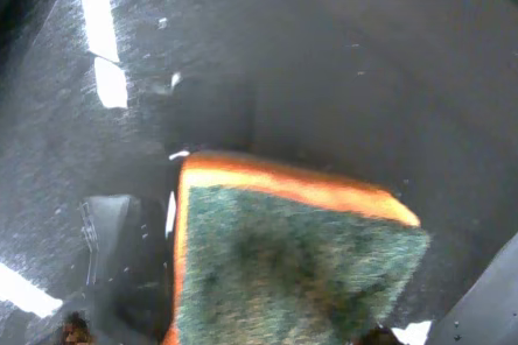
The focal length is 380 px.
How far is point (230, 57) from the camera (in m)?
0.097
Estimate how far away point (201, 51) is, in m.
0.096
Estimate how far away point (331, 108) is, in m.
0.101
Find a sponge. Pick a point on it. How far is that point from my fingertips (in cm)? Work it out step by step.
Where the fingertips would meet: at (217, 337), depth ≈ 9.5 cm
Sponge: at (302, 244), depth ≈ 8.0 cm
Forward = object depth − fingertip depth = 8.0 − 9.5 = -1.5 cm
Right of the fingertips ≈ 1.8 cm
Down from the fingertips ≈ -2.5 cm
Distance = √(forward² + right² + down²) = √((-1.5)² + 1.8² + (-2.5)²) = 3.4 cm
